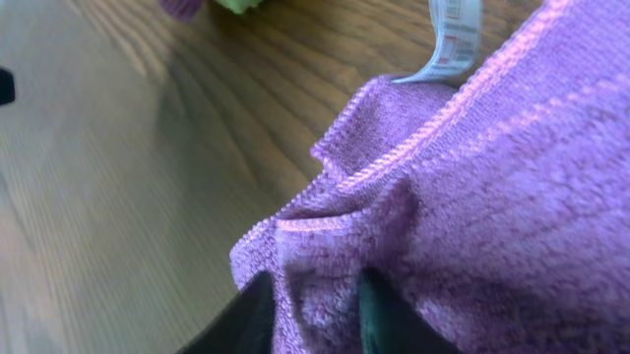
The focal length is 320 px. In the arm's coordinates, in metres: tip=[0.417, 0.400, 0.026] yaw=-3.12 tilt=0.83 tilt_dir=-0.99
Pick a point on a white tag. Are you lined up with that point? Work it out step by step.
White tag: at (456, 14)
Spot straight below the gripper: (329, 289)
Error right in the image ≈ 0.047 m
Error up in the image ≈ 0.095 m
Image right, in the arm's axes = (cos(yaw), sin(yaw)) = (cos(-3.12), sin(-3.12)) = (-1.000, -0.022)
Image up, in the arm's axes = (-sin(yaw), cos(yaw)) = (0.022, -1.000)
Move = error right · image right + error up · image up = 0.047 · (-1.000, -0.022) + 0.095 · (0.022, -1.000) = (-0.045, -0.096) m
Target = tip + move = (0.417, 0.400) + (-0.045, -0.096) = (0.372, 0.304) m
Distance to move = √((-0.045)² + (-0.096)²) = 0.106 m
Lined up (within 0.02 m)? 0.106 ≥ 0.02, so no
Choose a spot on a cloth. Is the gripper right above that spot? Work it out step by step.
Cloth: at (467, 197)
Spot straight below the gripper: (329, 289)
Error right in the image ≈ 0.044 m
Error up in the image ≈ 0.029 m
Image right, in the arm's axes = (cos(yaw), sin(yaw)) = (cos(-3.12), sin(-3.12)) = (-1.000, -0.022)
Image up, in the arm's axes = (-sin(yaw), cos(yaw)) = (0.022, -1.000)
Move = error right · image right + error up · image up = 0.044 · (-1.000, -0.022) + 0.029 · (0.022, -1.000) = (-0.043, -0.030) m
Target = tip + move = (0.417, 0.400) + (-0.043, -0.030) = (0.374, 0.370) m
Distance to move = √((-0.043)² + (-0.030)²) = 0.052 m
Lined up (within 0.02 m)? 0.052 ≥ 0.02, so no
